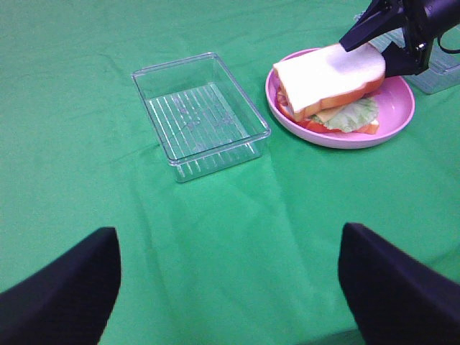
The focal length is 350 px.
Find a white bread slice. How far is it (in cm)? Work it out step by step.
Position in the image: (329, 77)
Opposite edges: (284, 93), (382, 58)
Apparent size = sqrt((382 - 284)**2 + (93 - 58)**2) = 104 px
Real size ~ 13.8 cm
Distance = focal length * real size / apparent size = 350 * 13.8 / 104 = 46.4 cm
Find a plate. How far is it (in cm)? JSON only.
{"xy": [395, 100], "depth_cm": 53.1}
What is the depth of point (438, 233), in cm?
40.2
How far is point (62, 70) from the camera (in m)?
0.59
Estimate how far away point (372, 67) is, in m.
0.48
